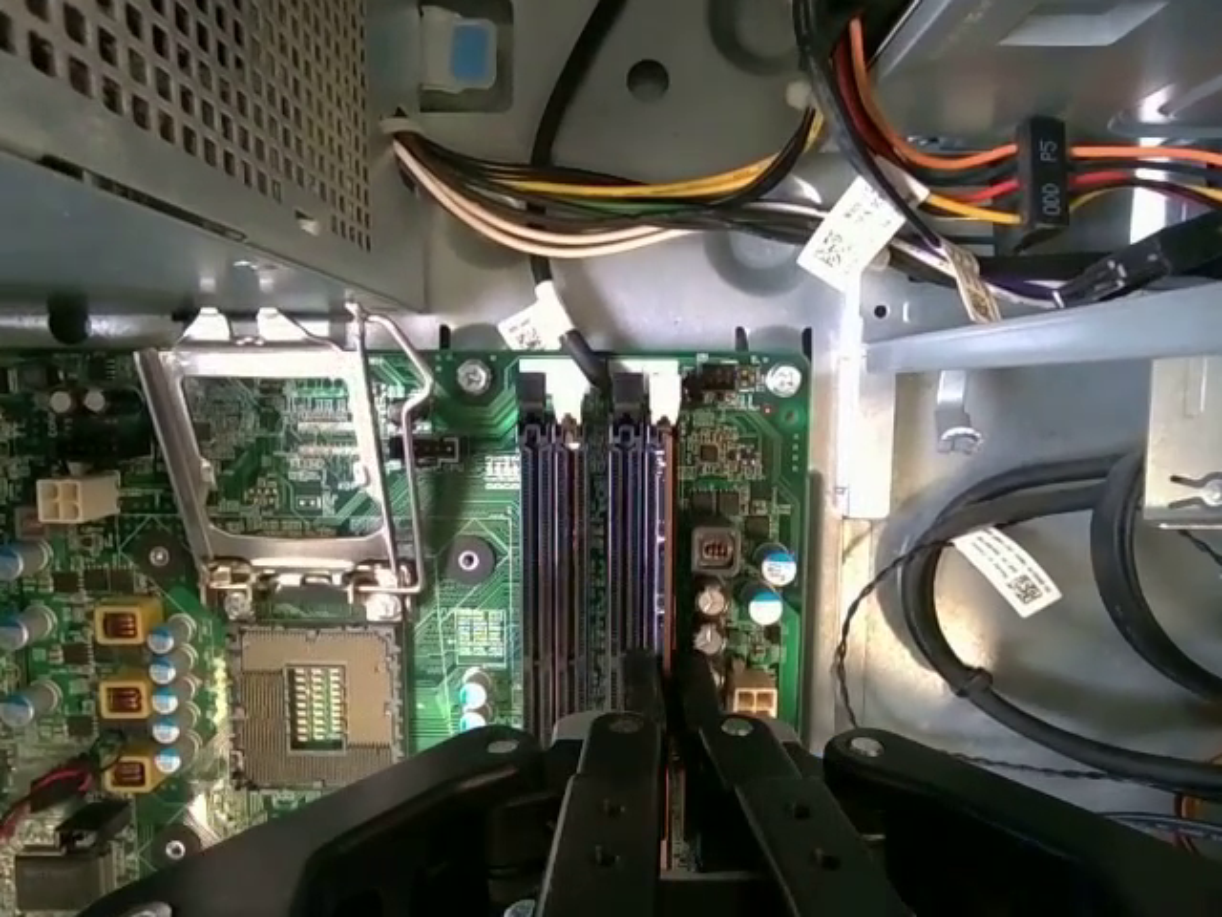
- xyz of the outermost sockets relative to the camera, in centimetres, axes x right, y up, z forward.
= [0.8, -1.7, 16.1]
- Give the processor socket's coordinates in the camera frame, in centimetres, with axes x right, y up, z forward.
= [-7.4, -5.6, 18.2]
